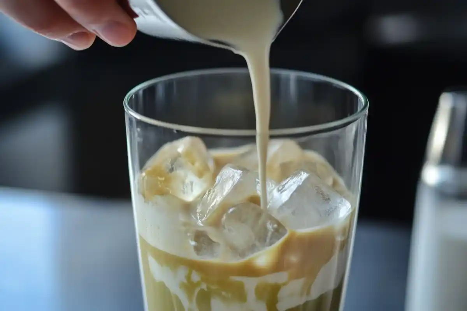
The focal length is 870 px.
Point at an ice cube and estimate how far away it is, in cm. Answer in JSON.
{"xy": [306, 203], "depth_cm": 30.0}
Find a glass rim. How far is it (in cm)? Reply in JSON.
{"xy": [246, 133], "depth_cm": 27.5}
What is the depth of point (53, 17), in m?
0.31
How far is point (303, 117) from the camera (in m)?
0.35
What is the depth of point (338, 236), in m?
0.30
